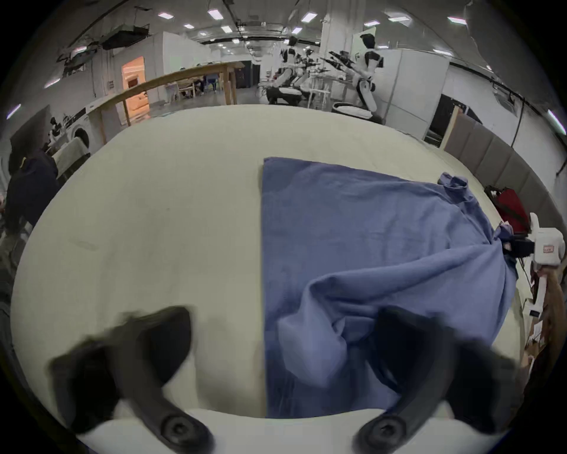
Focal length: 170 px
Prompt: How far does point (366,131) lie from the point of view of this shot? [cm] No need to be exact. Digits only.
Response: 49

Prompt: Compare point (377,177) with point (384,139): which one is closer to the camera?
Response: point (377,177)

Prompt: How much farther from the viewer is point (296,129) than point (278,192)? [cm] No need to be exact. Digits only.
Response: 19

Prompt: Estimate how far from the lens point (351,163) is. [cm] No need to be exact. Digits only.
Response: 28

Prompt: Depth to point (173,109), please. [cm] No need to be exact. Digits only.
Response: 328

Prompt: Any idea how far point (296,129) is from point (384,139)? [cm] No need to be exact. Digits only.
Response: 34

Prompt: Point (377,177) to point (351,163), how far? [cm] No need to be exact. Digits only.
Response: 6

